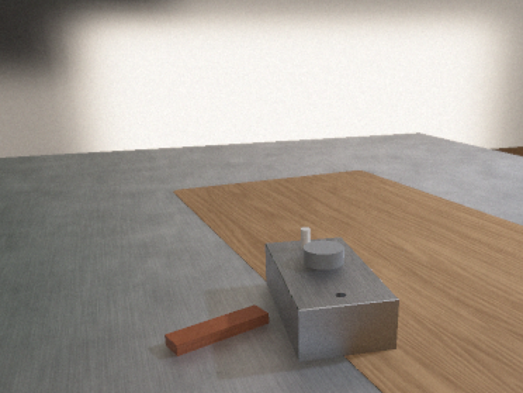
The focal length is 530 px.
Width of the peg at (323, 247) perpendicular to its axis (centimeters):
2.6
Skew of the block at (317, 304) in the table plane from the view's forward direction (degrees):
8
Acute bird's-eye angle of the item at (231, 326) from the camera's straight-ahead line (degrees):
57
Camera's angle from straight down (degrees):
76
